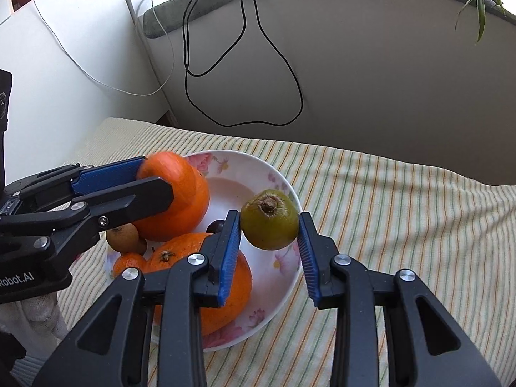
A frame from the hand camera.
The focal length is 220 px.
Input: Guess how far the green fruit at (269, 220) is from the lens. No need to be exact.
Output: Approx. 103 mm.
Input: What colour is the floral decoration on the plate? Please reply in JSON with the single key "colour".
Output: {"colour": "pink"}
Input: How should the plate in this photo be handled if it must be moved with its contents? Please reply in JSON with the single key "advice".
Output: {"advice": "Keep the plate level and move it slowly so that the items on it do not roll off."}
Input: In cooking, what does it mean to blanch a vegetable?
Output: Boiling it briefly, then cooling it quickly.
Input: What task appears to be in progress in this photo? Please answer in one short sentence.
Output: A gripper appears to be picking up or placing a round green fruit at a plate of fruit.
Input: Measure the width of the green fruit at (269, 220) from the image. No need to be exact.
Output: Approx. 31 mm.
